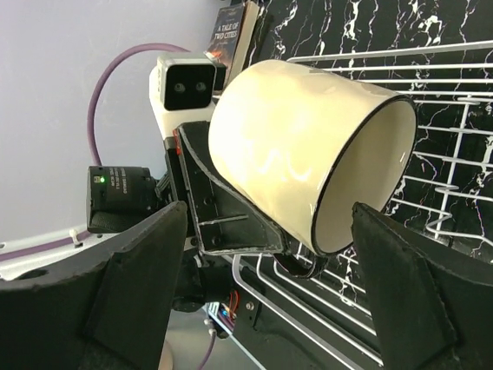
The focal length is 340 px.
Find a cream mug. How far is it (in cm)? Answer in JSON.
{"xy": [311, 142], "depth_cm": 14.5}
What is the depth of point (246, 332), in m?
0.58
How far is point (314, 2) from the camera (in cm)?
60.3
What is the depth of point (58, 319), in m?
0.06
